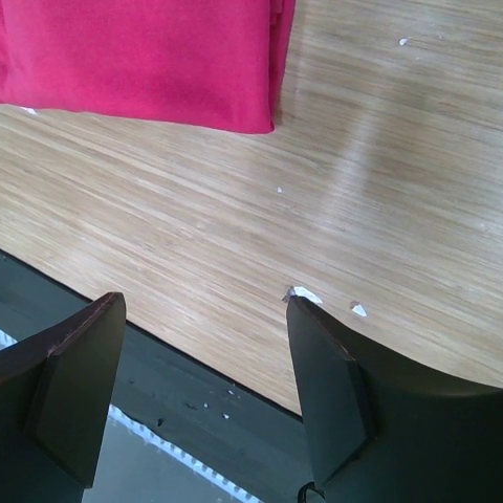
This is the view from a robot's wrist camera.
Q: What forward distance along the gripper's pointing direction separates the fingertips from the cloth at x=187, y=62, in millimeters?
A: 107 mm from the fingertips.
